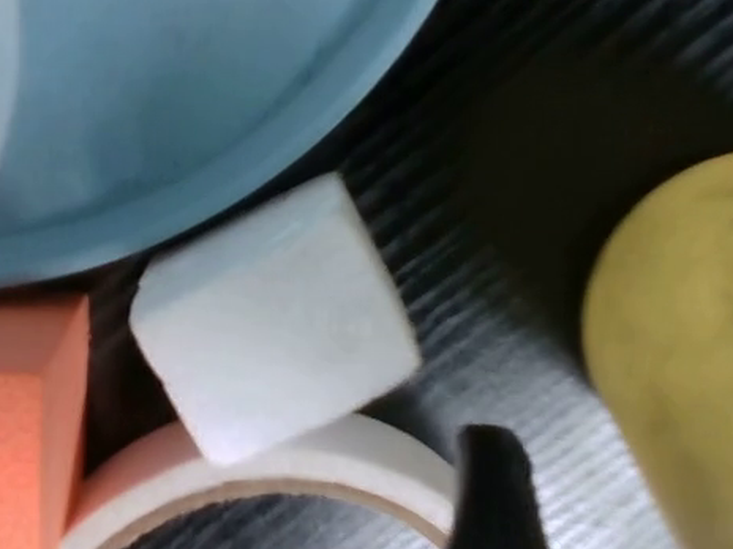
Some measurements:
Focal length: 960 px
Measured from the camera, the spot at (70, 295) is 6 inches away.
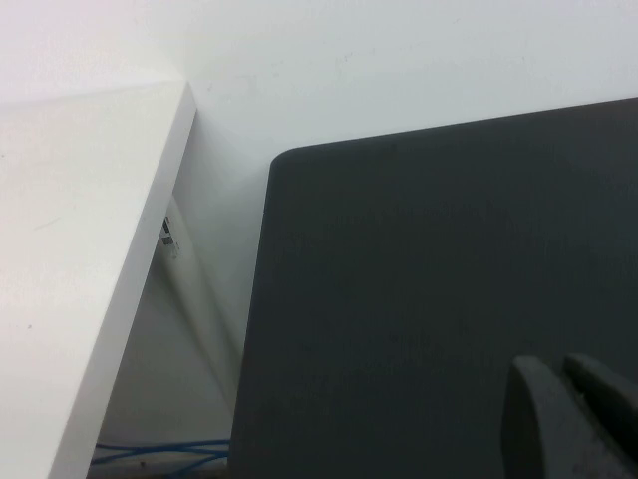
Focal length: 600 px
Measured from the camera, the spot at (299, 446) is 16 inches away.
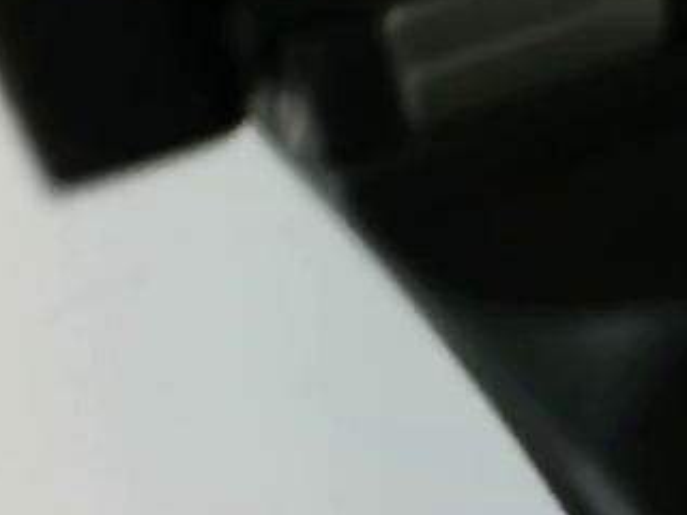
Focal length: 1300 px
Measured from the camera, the spot at (286, 213) is 17 inches away.
